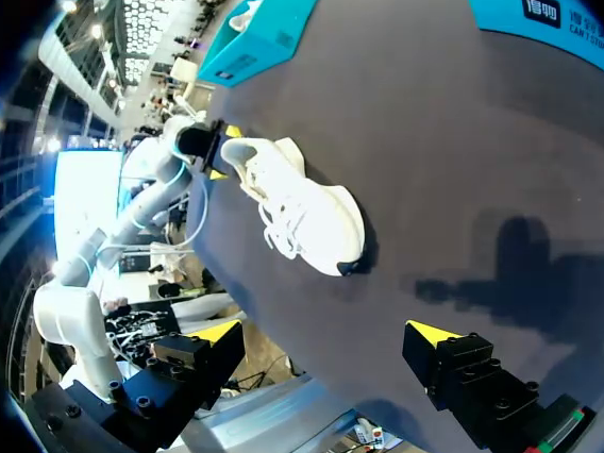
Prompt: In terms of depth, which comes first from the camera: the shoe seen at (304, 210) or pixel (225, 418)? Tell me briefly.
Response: The shoe seen at (304, 210) is closer.

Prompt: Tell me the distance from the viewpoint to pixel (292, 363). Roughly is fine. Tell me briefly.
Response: About 1.02 metres from the camera.

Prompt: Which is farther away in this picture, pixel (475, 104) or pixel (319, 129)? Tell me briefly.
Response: It's pixel (319, 129).

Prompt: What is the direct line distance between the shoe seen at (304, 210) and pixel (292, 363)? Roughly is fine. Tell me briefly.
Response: Straight line: 1.05 metres.

